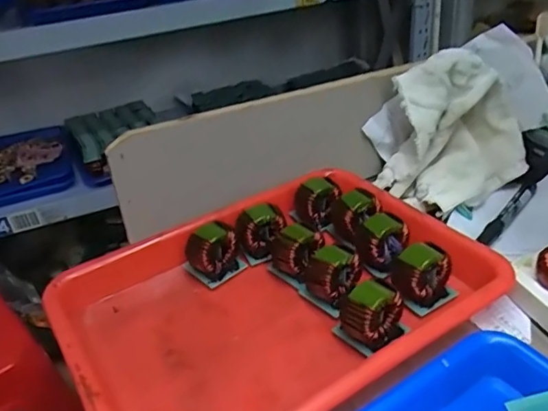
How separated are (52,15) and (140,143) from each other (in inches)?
25.73

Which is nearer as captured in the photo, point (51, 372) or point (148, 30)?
point (51, 372)

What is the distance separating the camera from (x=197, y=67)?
1.33 metres

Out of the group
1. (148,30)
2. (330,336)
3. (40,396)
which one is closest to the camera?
(330,336)

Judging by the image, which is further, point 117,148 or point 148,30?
point 148,30

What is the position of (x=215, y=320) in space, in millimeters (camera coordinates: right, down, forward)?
(-51, 101, 448)

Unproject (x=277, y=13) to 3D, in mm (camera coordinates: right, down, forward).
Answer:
(7, -448, 1191)

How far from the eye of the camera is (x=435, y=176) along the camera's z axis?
0.56m

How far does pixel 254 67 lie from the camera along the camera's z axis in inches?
56.51

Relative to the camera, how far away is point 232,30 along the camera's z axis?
1.20 m

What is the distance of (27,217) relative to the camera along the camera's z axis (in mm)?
1173

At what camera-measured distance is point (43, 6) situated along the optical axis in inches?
39.45

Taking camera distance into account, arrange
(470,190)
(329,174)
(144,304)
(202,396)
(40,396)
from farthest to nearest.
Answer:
1. (40,396)
2. (329,174)
3. (470,190)
4. (144,304)
5. (202,396)

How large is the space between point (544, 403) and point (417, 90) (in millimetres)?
336

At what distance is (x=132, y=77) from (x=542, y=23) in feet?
3.15

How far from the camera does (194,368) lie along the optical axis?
40.8 centimetres

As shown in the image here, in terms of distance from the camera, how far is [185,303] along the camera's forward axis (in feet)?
1.54

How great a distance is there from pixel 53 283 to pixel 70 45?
0.75 metres

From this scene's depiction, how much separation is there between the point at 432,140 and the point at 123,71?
903mm

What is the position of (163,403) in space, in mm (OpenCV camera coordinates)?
(-82, 147, 380)

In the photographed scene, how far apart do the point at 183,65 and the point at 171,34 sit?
184 mm

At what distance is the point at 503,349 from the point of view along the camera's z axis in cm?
36.8

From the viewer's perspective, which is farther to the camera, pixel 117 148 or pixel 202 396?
pixel 117 148
